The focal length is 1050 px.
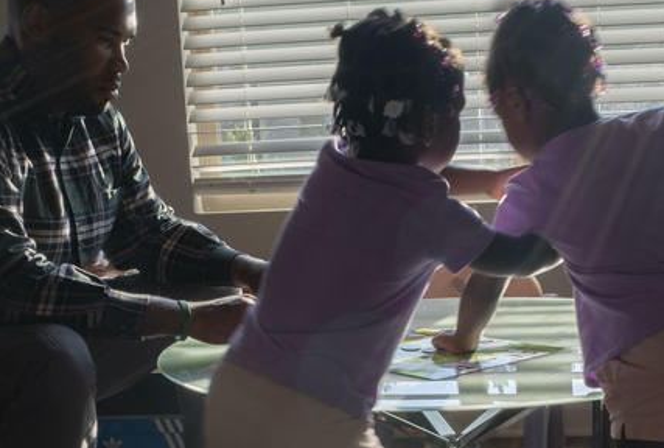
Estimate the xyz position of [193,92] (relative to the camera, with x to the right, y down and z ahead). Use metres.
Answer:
(-0.41, -0.40, 3.40)

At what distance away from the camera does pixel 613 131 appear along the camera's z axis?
143 centimetres

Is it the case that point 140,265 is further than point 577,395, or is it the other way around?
point 140,265

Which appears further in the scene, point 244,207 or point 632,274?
point 244,207

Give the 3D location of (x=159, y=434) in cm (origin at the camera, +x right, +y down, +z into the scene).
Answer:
(-46, 57, 291)

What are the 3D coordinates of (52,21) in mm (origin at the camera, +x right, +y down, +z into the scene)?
(-480, -349, 1983)

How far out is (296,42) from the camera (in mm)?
3280

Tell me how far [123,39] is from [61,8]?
0.38ft

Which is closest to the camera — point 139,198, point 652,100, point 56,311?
point 56,311

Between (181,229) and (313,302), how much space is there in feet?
3.33

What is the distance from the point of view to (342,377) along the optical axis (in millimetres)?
1375

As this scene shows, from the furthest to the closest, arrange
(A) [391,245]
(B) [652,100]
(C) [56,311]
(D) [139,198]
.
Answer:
1. (B) [652,100]
2. (D) [139,198]
3. (C) [56,311]
4. (A) [391,245]

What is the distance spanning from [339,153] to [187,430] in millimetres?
1072

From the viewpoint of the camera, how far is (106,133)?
2.25 m

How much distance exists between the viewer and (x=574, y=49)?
146 centimetres

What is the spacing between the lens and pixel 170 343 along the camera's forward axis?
233 centimetres

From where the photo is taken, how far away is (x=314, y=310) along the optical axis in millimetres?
1371

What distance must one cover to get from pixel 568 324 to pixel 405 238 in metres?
0.82

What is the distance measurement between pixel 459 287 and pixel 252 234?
2.78ft

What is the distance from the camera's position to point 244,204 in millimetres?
3369

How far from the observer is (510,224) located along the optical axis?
4.86 ft

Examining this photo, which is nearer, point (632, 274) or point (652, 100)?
point (632, 274)

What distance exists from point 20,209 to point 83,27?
0.34m
